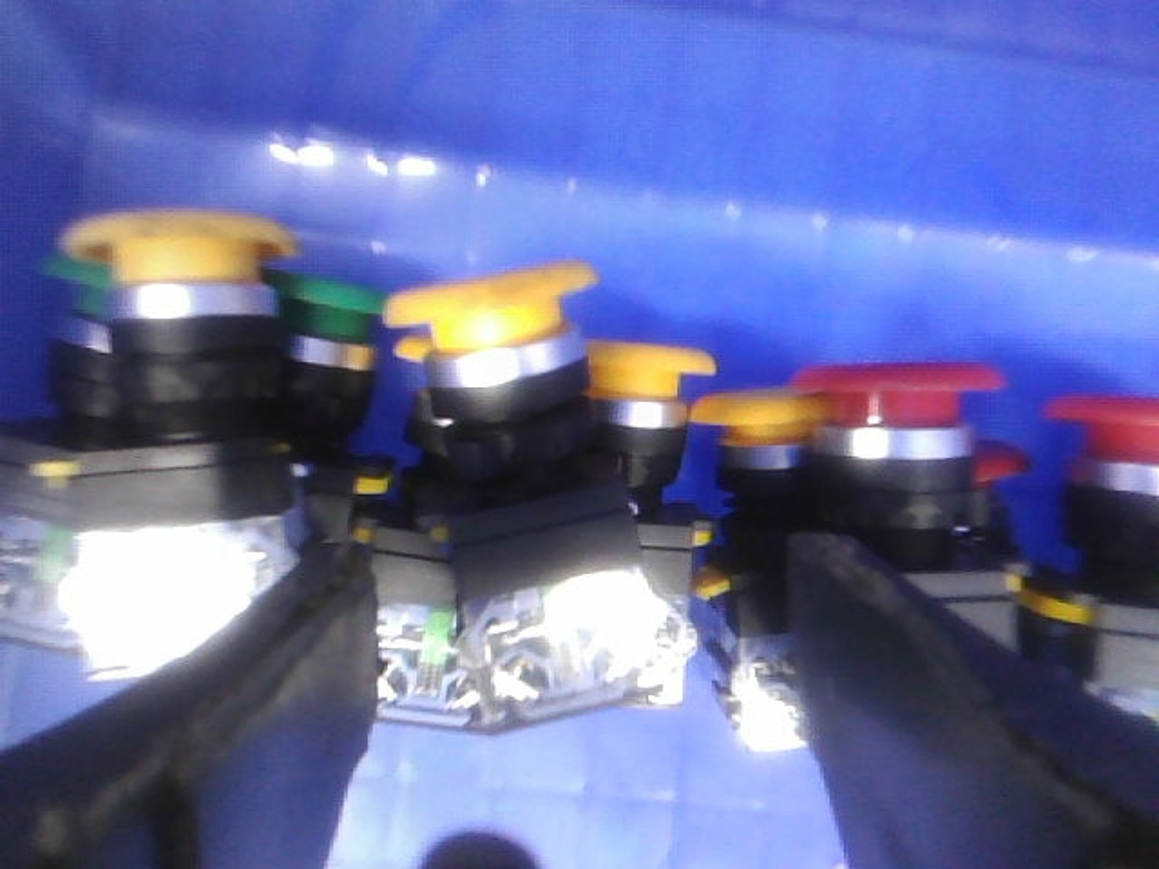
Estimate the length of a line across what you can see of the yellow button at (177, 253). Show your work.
True span ~ 1.2 cm
Edges: (177, 210), (178, 279)
Apparent span = sqrt((178 - 177)**2 + (279 - 210)**2) = 69 px
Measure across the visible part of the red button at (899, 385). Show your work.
True span ~ 1.2 cm
Edges: (899, 362), (899, 426)
Apparent span = 426 - 362 = 64 px
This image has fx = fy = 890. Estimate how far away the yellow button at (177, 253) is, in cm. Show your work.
Depth = focal length * true span / apparent span = 890 * 1.2 / 69 = 15.5 cm
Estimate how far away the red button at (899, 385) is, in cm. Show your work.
Depth = focal length * true span / apparent span = 890 * 1.2 / 64 = 16.7 cm
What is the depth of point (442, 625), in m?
0.184
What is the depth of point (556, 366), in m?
0.153
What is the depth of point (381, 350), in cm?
19.6
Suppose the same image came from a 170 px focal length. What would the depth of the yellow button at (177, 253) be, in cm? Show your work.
Depth = focal length * true span / apparent span = 170 * 1.2 / 69 = 3.0 cm
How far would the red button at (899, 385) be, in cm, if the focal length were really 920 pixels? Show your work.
Depth = focal length * true span / apparent span = 920 * 1.2 / 64 = 17.2 cm
